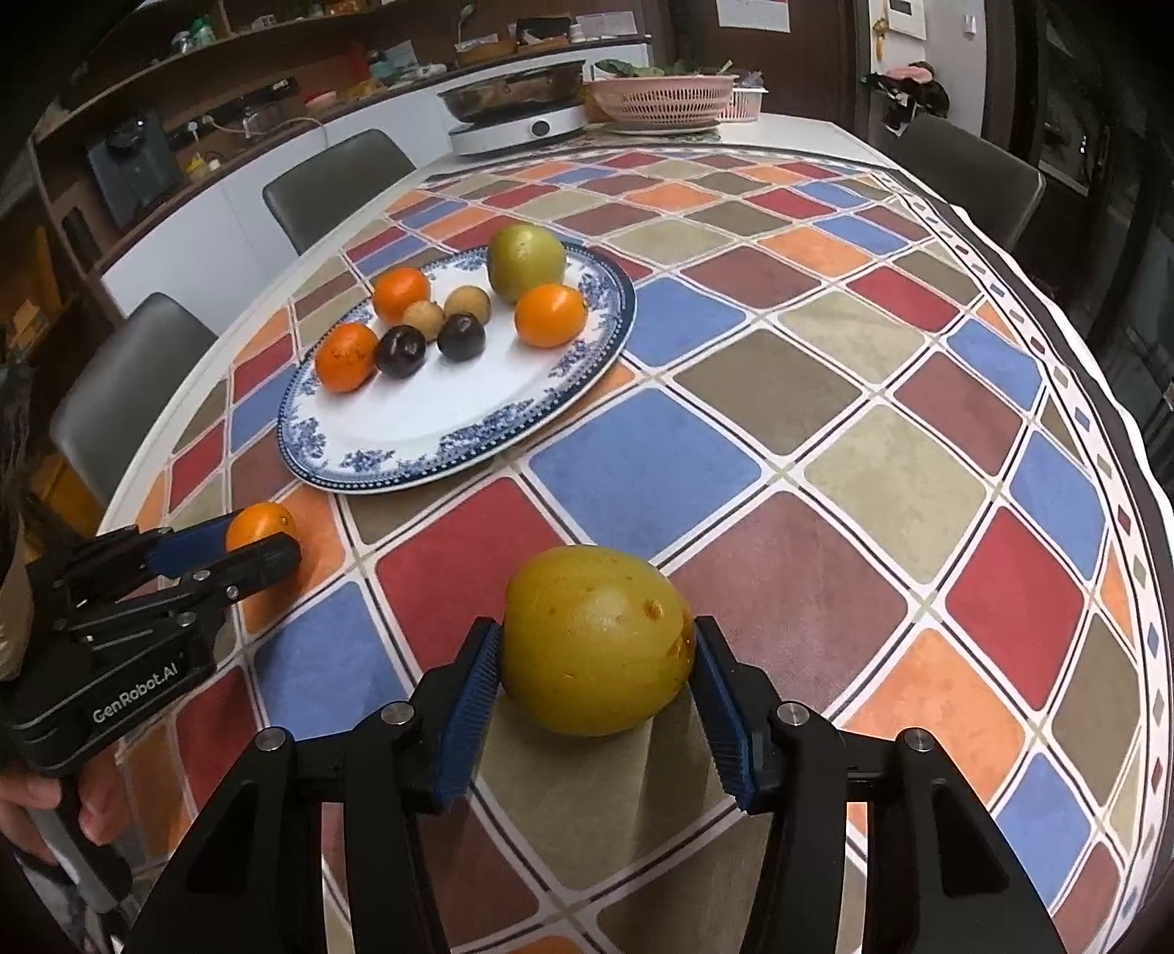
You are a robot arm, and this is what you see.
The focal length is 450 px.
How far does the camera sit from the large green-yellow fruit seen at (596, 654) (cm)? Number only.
9.7
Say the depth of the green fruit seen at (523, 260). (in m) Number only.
0.218
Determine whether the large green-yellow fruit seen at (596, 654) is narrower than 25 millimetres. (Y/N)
N
